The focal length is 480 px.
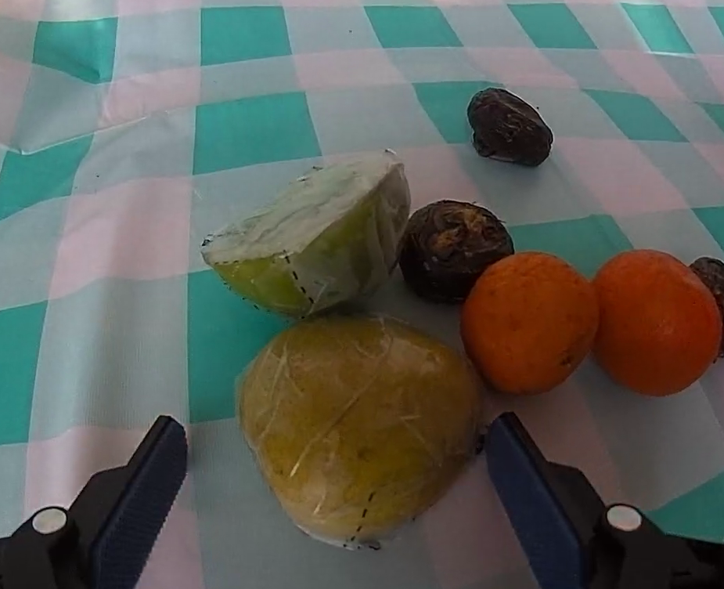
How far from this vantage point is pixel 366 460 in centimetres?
9.6

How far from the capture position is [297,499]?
0.100 metres

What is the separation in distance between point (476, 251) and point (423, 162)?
7.5 centimetres

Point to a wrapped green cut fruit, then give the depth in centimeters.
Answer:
(322, 247), 10.7 centimeters

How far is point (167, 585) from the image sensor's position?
95mm

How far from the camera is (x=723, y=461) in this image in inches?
4.57

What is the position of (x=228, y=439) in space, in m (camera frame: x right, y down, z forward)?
(-0.036, 0.039, 0.122)

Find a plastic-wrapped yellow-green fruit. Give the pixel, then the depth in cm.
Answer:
[361, 439], 9.7 cm

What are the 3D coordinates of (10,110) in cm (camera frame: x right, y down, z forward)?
(-18.8, -10.1, 19.6)

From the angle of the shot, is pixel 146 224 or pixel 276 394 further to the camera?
pixel 146 224

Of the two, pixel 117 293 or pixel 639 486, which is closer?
pixel 639 486

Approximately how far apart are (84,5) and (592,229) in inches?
13.07

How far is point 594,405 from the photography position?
13.1cm

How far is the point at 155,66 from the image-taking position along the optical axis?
0.253 metres

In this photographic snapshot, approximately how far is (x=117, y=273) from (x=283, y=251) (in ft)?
0.274

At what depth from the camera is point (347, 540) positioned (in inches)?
4.03

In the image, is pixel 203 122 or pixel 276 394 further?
pixel 203 122

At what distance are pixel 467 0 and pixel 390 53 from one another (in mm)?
108

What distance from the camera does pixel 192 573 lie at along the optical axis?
98 mm
